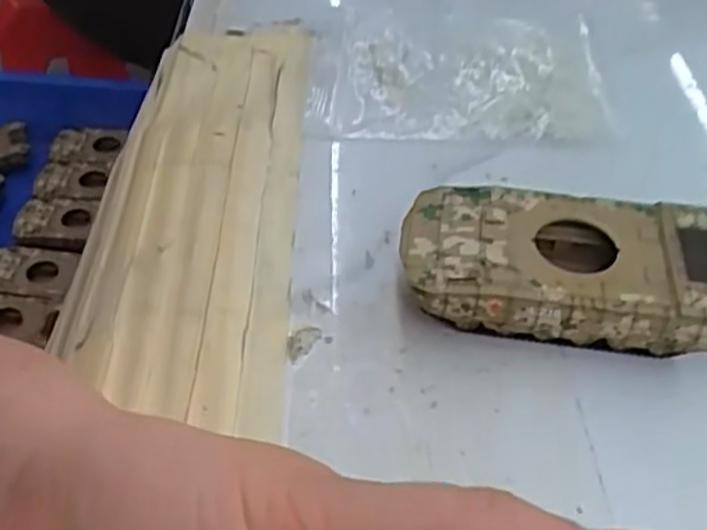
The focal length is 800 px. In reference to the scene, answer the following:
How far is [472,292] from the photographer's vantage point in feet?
0.77

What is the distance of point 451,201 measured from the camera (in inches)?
10.34

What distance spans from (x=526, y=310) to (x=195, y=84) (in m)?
0.18

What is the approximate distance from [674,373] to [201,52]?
0.768ft

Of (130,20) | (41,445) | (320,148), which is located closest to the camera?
(41,445)

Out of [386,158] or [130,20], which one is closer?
[386,158]

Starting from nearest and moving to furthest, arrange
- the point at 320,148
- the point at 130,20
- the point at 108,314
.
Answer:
the point at 108,314 < the point at 320,148 < the point at 130,20

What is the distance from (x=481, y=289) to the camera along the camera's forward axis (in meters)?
0.23

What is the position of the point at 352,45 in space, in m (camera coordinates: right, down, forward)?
(-0.001, -0.097, 0.352)

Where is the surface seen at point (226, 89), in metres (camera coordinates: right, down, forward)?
(-0.054, -0.075, 0.339)

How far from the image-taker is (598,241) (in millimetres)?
260

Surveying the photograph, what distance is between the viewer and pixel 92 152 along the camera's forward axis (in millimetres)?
708

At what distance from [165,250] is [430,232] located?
0.09 meters

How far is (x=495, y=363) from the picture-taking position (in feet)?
0.81

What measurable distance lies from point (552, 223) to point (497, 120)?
0.08m

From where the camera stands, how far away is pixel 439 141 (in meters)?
0.32

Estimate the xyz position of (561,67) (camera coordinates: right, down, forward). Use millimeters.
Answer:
(86, -82, 334)

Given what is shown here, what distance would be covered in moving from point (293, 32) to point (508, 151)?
11.9cm

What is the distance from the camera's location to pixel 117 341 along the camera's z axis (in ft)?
0.79

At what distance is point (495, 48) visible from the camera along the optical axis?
354mm

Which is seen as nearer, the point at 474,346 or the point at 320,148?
the point at 474,346

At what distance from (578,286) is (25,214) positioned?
0.55 metres

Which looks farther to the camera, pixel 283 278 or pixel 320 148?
pixel 320 148
